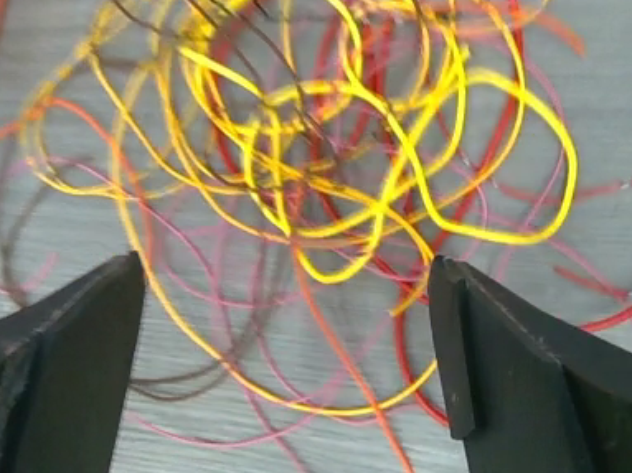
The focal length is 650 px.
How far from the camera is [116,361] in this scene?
0.423ft

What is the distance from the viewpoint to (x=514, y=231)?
10.30 inches

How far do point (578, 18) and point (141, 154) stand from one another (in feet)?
0.668

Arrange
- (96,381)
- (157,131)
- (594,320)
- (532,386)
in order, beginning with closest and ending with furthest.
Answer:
(532,386) < (96,381) < (594,320) < (157,131)

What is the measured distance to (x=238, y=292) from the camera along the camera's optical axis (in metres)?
0.291

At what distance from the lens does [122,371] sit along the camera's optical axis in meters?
0.133

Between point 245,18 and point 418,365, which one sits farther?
point 245,18

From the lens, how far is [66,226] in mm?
319

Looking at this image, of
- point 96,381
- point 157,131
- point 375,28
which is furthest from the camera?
point 157,131

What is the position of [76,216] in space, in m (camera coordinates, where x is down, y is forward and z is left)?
(-0.010, 0.317, 0.119)

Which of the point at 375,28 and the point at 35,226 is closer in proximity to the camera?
the point at 375,28

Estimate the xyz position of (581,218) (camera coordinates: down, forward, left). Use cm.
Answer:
(-0.7, 25.5, -10.4)

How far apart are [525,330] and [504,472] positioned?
0.083ft

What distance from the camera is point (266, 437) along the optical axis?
28.3cm

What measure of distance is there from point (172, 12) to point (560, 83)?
0.182 meters

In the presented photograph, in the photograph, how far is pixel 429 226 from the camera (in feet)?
0.878

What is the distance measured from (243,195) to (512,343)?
203mm

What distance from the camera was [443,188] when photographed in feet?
0.880

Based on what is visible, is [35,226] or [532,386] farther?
[35,226]

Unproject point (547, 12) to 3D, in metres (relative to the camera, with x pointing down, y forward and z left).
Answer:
(-0.093, 0.264, -0.096)

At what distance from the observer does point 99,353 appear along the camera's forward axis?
0.118 metres

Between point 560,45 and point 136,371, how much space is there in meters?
0.235

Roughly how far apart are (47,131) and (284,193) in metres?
0.137
